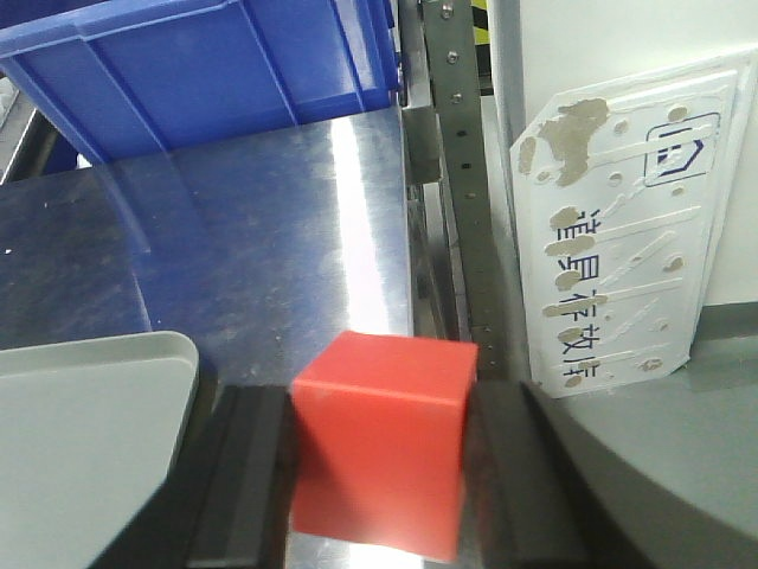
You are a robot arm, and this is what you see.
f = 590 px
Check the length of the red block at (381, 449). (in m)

0.043 m

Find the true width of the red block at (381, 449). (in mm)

31 mm

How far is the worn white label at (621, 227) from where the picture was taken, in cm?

83.4 cm

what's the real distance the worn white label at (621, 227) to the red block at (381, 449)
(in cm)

80.6 cm

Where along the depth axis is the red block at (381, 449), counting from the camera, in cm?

10.8 cm

